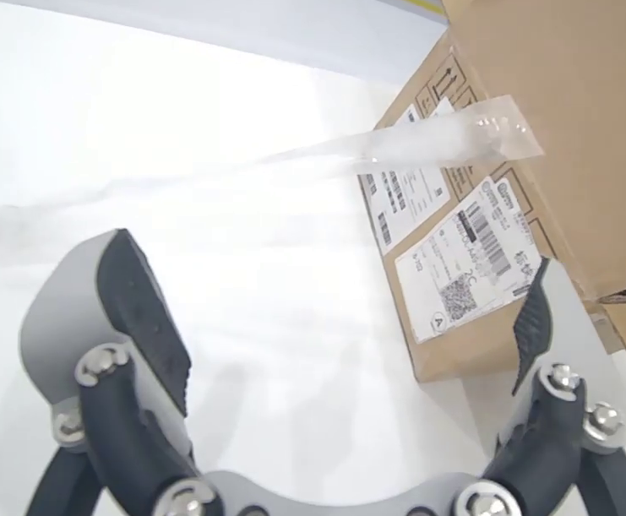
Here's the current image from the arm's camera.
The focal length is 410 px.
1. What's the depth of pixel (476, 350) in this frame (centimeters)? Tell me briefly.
The camera sees pixel (476, 350) at a depth of 29.9 centimeters.
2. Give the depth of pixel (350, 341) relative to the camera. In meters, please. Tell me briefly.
Pixel (350, 341) lies at roughly 0.335 meters from the camera.
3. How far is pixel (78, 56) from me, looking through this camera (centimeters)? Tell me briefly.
Pixel (78, 56) appears at a camera distance of 33.9 centimeters.
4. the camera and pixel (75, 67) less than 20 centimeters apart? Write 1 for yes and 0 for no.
0
